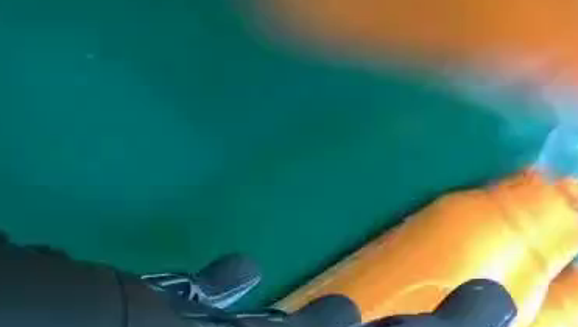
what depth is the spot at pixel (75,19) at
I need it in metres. 0.220 metres
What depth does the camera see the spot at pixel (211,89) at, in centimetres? 25.6 centimetres
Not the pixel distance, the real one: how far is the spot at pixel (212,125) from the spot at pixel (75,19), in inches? 2.7 inches
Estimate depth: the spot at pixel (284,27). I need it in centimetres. 24.6 centimetres
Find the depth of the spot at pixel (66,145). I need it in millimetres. 253 millimetres
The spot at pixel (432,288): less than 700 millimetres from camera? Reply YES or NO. YES
